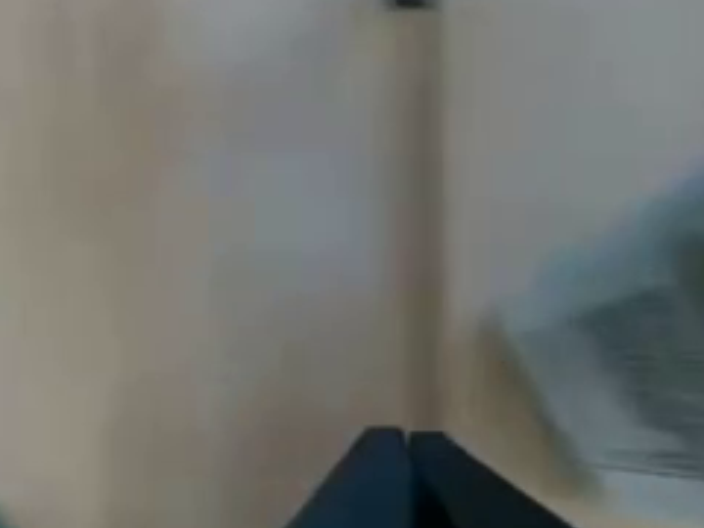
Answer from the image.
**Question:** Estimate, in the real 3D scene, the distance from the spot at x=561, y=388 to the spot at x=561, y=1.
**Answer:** Around 74 millimeters

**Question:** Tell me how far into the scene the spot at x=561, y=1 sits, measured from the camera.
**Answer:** Around 175 millimeters

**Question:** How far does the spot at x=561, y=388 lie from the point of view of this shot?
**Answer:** Around 143 millimeters

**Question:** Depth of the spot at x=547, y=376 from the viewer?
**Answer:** Around 151 millimeters

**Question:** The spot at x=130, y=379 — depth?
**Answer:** Around 199 millimeters

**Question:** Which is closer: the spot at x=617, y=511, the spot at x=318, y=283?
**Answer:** The spot at x=617, y=511

